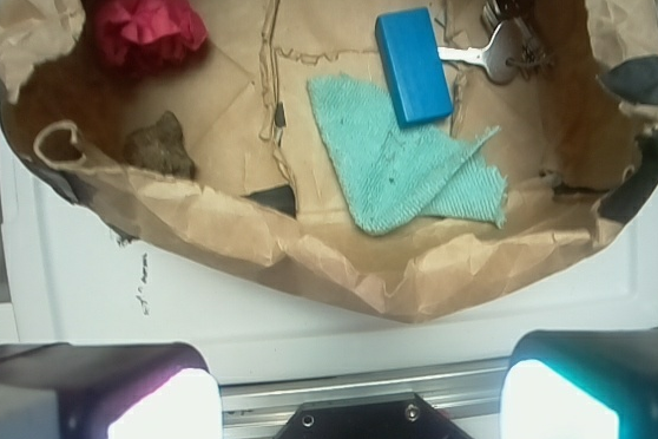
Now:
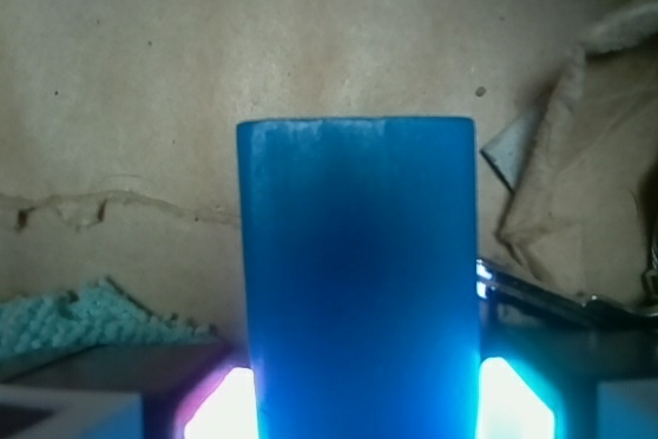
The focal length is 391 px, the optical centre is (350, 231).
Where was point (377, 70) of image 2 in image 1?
[402, 3]
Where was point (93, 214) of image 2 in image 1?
[335, 55]
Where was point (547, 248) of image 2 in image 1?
[457, 39]
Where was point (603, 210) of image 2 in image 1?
[470, 26]
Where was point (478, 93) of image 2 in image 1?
[429, 4]
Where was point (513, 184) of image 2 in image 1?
[444, 25]
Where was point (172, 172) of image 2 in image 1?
[355, 40]
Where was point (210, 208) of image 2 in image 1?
[367, 47]
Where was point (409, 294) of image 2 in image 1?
[423, 45]
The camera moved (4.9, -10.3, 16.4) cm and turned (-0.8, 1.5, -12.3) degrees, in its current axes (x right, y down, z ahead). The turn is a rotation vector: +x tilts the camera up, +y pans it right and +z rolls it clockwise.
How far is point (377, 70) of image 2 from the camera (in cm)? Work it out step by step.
Match in image 1: (402, 3)
Lens distortion: small
With the camera's turn undone = (402, 3) rotated by (0.8, -1.5, 12.3) degrees = (440, 12)
Disparity in x = 440 - 377 = 63 px
Pixels from centre = 440 - 350 = 90 px
Depth = (focal length × move right - pixels from centre × move ahead) / disparity = (391 × 4.9 - 90 × 16.4) / 63 = (1915.9 - 1476) / 63 = 439.9 / 63 = 7.0 cm
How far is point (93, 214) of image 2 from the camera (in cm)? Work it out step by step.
Match in image 1: (335, 55)
Lens distortion: too large to triangulate
Estimated depth ≈ 6.0 cm
